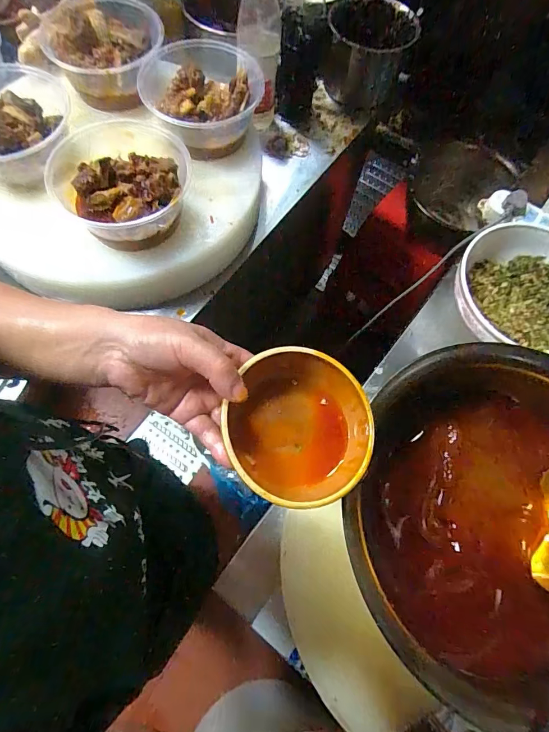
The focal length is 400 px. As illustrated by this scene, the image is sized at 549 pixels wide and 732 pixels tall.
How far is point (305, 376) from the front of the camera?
1.082 ft

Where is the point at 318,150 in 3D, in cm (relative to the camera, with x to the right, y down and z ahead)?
(7.8, -39.3, 73.3)

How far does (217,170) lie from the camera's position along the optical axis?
59.5 centimetres

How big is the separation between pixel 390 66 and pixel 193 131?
0.43 metres

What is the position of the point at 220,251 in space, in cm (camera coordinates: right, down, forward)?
(-8.0, -16.6, 57.8)

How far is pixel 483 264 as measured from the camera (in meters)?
0.61

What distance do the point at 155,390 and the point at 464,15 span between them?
752 millimetres

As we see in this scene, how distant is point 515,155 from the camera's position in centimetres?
86.4

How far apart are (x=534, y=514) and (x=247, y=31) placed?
0.76 metres

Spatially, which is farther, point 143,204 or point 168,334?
point 143,204

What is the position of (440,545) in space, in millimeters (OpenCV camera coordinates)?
(168, 184, 412)

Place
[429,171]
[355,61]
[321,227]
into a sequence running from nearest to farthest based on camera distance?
[355,61] < [429,171] < [321,227]

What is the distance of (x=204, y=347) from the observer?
10.83 inches

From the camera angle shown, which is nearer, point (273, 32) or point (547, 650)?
point (547, 650)

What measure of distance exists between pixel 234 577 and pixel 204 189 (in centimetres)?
52.0

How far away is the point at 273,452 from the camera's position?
312mm

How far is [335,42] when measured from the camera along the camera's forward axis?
68.9 centimetres

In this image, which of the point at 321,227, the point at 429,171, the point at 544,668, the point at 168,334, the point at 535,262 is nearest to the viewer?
the point at 168,334

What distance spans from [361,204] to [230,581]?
3.254ft

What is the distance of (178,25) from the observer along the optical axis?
720mm

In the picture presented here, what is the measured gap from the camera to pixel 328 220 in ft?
3.90

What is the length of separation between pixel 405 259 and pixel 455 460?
0.88m
